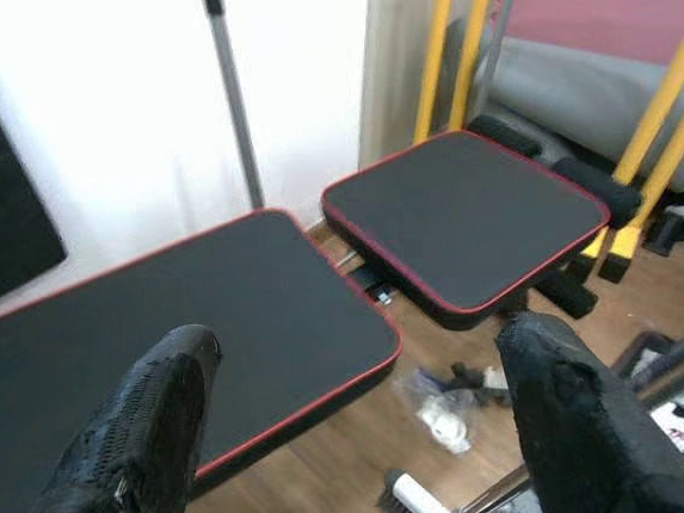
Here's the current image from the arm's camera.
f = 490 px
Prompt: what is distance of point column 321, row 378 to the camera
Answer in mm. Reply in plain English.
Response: The distance between the lens and point column 321, row 378 is 401 mm.

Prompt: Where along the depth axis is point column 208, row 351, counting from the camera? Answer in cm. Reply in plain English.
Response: The estimated depth of point column 208, row 351 from the camera is 9.9 cm.

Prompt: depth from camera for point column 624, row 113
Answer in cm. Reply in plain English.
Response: In this image, the depth of point column 624, row 113 is roughly 104.2 cm.

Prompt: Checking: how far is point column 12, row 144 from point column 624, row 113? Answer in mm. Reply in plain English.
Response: Point column 12, row 144 and point column 624, row 113 sit about 1118 mm from each other.

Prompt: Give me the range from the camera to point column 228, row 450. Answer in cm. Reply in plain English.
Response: Looking through the camera, point column 228, row 450 is about 35.1 cm away.

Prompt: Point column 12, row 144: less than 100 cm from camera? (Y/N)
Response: Y

